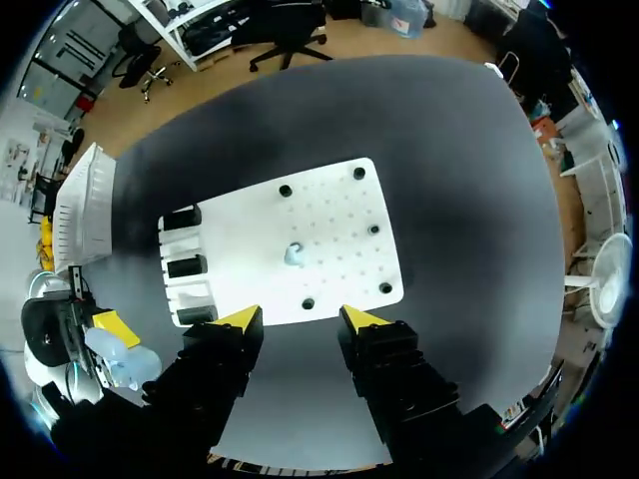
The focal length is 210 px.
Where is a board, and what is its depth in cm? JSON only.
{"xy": [329, 230], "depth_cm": 21.7}
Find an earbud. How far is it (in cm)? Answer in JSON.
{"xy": [294, 252], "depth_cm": 21.2}
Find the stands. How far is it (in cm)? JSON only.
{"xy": [187, 267], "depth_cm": 21.3}
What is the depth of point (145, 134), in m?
1.273
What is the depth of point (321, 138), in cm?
23.4
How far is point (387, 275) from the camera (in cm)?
20.3
